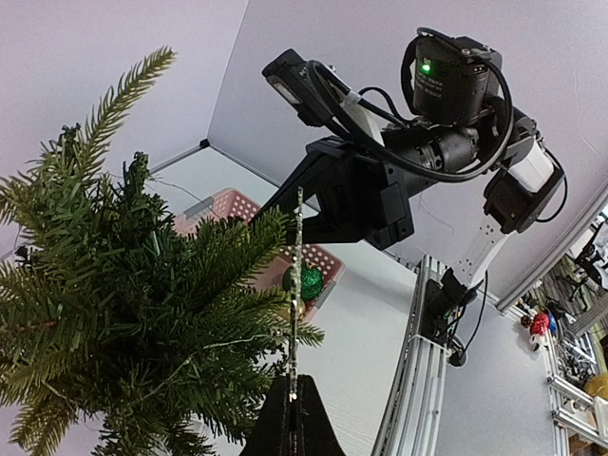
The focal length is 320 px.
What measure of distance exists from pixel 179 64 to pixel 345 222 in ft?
2.047

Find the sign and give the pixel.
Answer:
(298, 275)

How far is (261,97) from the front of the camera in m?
0.834

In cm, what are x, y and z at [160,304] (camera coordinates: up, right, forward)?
(-4.2, -7.0, 15.4)

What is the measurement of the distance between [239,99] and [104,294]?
0.819 metres

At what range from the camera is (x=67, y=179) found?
127mm

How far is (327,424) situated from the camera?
0.065m

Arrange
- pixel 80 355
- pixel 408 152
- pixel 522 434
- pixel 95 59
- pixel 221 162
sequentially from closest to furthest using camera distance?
1. pixel 80 355
2. pixel 408 152
3. pixel 95 59
4. pixel 522 434
5. pixel 221 162

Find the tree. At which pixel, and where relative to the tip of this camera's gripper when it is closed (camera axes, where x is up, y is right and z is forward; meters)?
(114, 313), offset (0.005, -0.094, 0.053)

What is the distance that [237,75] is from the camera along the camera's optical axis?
0.826 meters

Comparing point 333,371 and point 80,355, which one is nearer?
point 80,355

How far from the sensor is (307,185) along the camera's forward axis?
0.220 meters

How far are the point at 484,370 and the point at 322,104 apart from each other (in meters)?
0.758

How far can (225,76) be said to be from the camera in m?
0.840

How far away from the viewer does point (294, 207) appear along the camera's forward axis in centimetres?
22.7

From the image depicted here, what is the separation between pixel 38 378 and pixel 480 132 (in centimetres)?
35.1

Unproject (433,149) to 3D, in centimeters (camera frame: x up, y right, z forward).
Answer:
(5.7, 10.8, 23.2)

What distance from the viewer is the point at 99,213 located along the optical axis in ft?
0.463

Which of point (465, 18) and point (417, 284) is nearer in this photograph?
point (465, 18)
